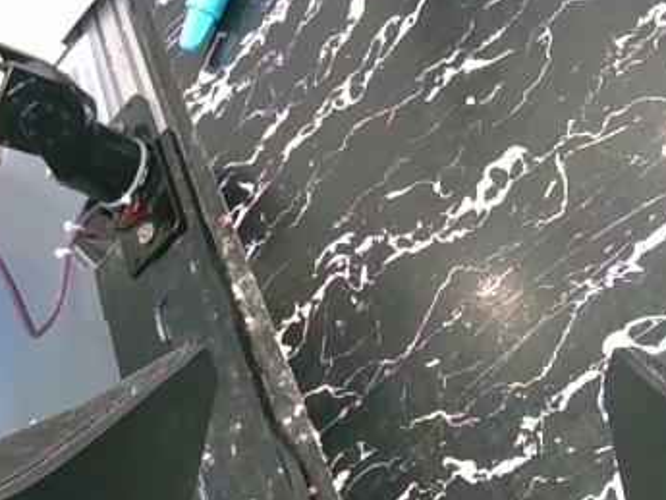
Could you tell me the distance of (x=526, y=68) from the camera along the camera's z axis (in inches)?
17.36

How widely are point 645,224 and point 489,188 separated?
0.099m

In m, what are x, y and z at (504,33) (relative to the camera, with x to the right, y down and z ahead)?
(0.107, -0.134, 0.463)

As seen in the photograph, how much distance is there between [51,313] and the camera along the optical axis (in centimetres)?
73.3

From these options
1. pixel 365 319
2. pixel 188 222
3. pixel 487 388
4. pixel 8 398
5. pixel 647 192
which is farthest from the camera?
pixel 8 398

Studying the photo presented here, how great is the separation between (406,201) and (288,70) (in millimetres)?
193

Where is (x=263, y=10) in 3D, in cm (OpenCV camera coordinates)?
(-5.8, -20.5, 66.2)

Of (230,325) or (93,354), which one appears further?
(93,354)

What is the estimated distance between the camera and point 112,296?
670 mm

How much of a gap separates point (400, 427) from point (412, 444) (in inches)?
0.51

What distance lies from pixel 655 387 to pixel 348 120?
438 millimetres

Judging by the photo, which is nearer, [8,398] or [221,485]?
[221,485]

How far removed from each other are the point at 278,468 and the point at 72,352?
0.946 ft

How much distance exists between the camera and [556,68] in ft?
1.395

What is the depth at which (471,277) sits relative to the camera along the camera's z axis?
417 mm

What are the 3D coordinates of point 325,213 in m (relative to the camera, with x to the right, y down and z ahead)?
(-0.004, -0.025, 0.519)

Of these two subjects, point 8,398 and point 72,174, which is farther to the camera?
point 8,398

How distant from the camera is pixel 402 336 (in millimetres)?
437

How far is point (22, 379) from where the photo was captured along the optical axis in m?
0.730

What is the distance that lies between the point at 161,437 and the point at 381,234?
0.360m

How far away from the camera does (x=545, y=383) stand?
1.194 feet

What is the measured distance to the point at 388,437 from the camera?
0.419m

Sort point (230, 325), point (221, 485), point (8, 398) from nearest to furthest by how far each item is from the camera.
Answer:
point (221, 485)
point (230, 325)
point (8, 398)
